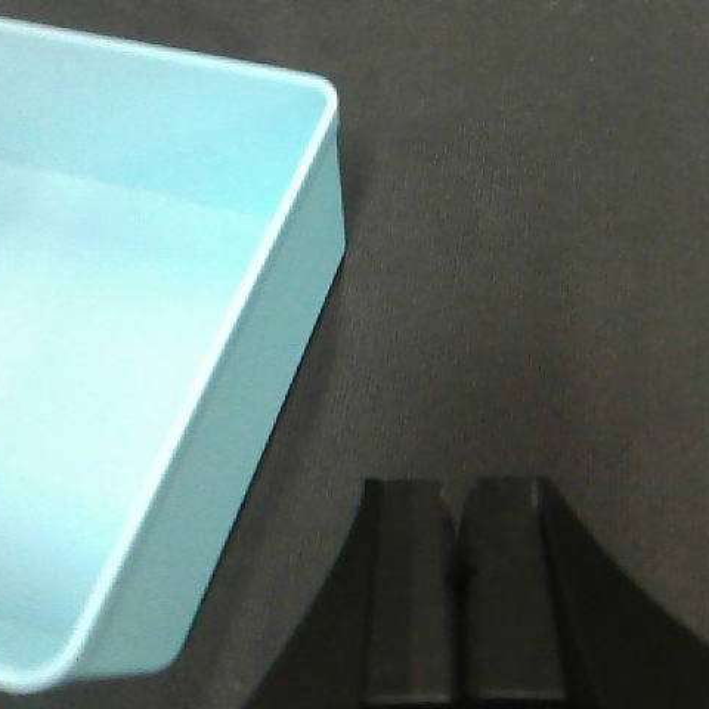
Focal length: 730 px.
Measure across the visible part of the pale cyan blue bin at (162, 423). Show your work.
Physical size: about 24.0 cm
Opposite edges: (162, 49), (162, 666)
Size in pixels = 666 - 49 = 617 px
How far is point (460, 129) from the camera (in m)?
0.412
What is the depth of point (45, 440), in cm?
32.1
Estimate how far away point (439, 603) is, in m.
0.086
